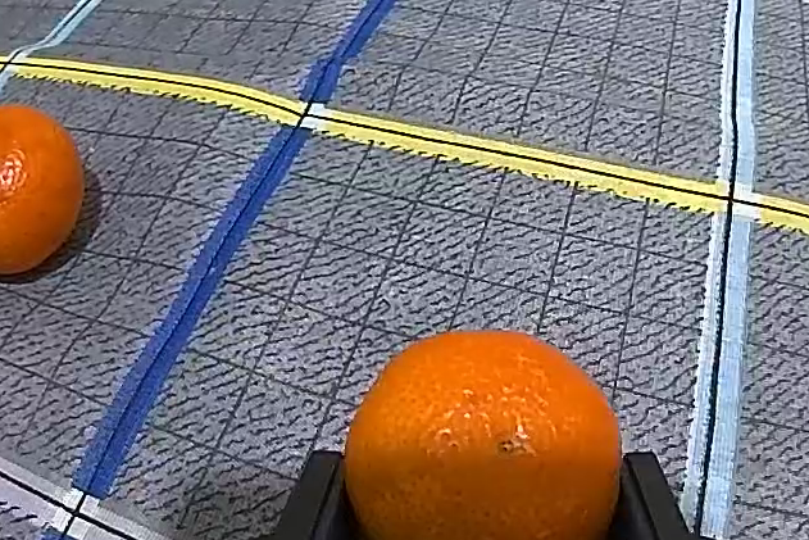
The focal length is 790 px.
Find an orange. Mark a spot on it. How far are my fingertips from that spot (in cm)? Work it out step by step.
Where the fingertips would meet: pixel (484, 488), depth ≈ 12.9 cm
Orange: pixel (481, 457), depth ≈ 9.9 cm
Ahead = object depth - fingertip depth = 9.9 - 12.9 = -3.0 cm
Right of the fingertips ≈ -0.1 cm
Down from the fingertips ≈ -1.3 cm
Total distance = sqrt(ahead^2 + right^2 + down^2) = sqrt((-3.0)^2 + (-0.1)^2 + (-1.3)^2) = 3.3 cm
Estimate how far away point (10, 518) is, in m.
0.120
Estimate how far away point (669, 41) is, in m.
0.210
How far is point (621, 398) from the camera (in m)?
0.139
